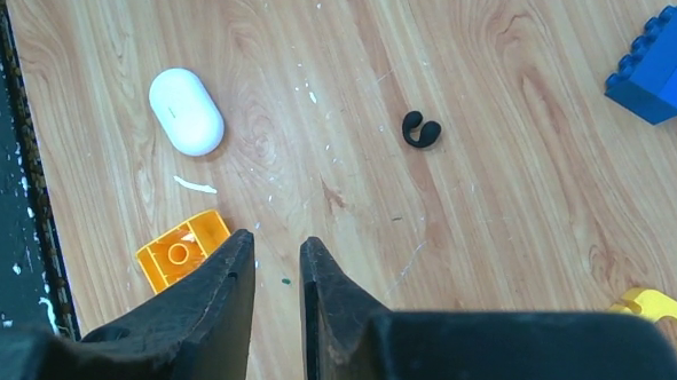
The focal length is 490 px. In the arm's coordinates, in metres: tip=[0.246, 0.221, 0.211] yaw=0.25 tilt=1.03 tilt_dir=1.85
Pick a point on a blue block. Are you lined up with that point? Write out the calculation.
Blue block: pixel (655, 84)
Going straight down, the gripper lands at: (307, 252)
Offset right in the image ≈ 0.219 m
Offset up in the image ≈ 0.101 m
Image right, in the arm's axes = (cos(yaw), sin(yaw)) = (cos(0.25), sin(0.25)) = (0.969, 0.247)
Image up, in the arm's axes = (-sin(yaw), cos(yaw)) = (-0.247, 0.969)
Move = offset right · image right + offset up · image up = 0.219 · (0.969, 0.247) + 0.101 · (-0.247, 0.969) = (0.187, 0.152) m
Target = tip + move = (0.246, 0.221) + (0.187, 0.152) = (0.433, 0.373) m
Distance to move = √(0.187² + 0.152²) = 0.241 m
Lined up (within 0.02 m)? 0.241 ≥ 0.02, so no
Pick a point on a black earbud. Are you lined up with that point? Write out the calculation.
Black earbud: pixel (430, 132)
Going straight down, the gripper lands at: (307, 252)
Offset right in the image ≈ 0.084 m
Offset up in the image ≈ 0.080 m
Image right, in the arm's axes = (cos(yaw), sin(yaw)) = (cos(0.25), sin(0.25)) = (0.969, 0.247)
Image up, in the arm's axes = (-sin(yaw), cos(yaw)) = (-0.247, 0.969)
Move = offset right · image right + offset up · image up = 0.084 · (0.969, 0.247) + 0.080 · (-0.247, 0.969) = (0.062, 0.098) m
Target = tip + move = (0.246, 0.221) + (0.062, 0.098) = (0.308, 0.319) m
Distance to move = √(0.062² + 0.098²) = 0.116 m
Lined up (within 0.02 m)? 0.116 ≥ 0.02, so no
